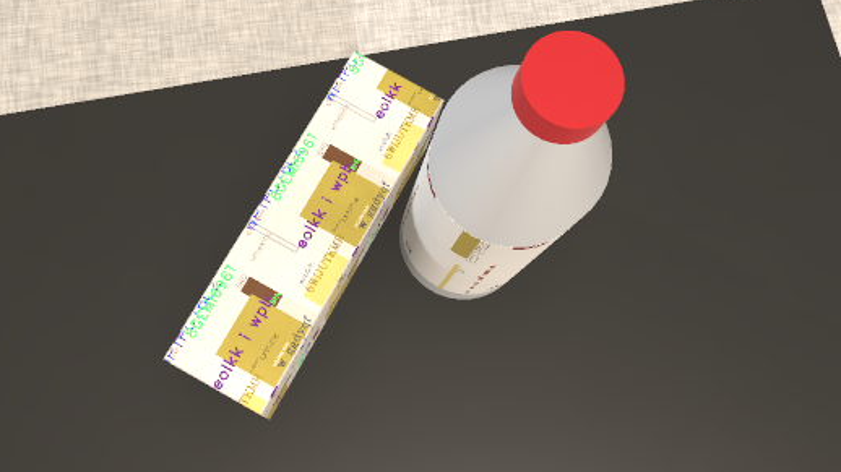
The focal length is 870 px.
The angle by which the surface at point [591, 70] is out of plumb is 90 deg.
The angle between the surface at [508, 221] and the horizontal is 65 deg.
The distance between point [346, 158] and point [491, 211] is 100 mm.
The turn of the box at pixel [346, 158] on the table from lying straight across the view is 62 deg.
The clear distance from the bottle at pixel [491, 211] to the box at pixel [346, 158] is 6 mm.
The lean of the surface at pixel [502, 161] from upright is 25 deg.
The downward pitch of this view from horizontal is 75 deg.
